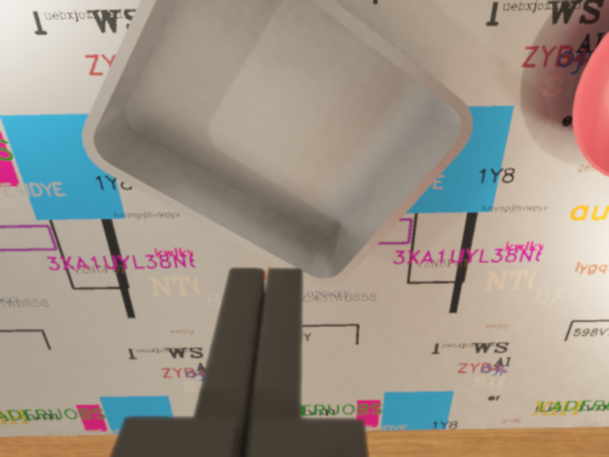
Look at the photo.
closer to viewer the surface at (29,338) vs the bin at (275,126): the bin at (275,126)
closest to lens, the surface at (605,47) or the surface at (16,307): the surface at (605,47)
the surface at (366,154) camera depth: 0.40 m
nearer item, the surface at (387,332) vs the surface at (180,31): the surface at (180,31)
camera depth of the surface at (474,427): 0.59 m
